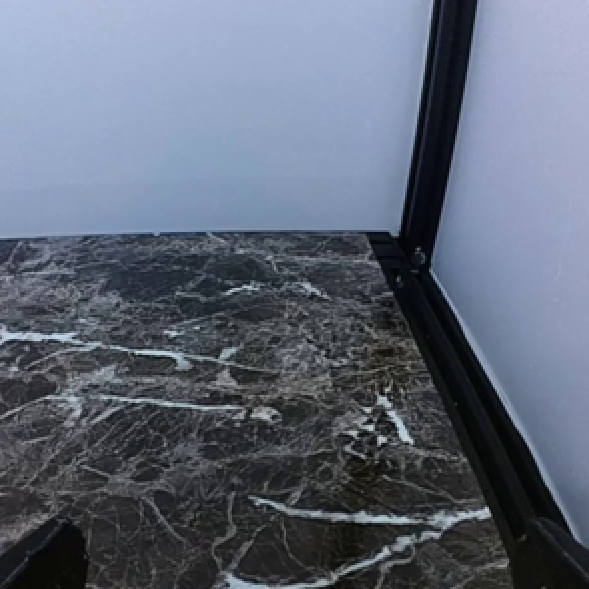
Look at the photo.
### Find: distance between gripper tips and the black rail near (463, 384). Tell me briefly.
roughly 25.5cm

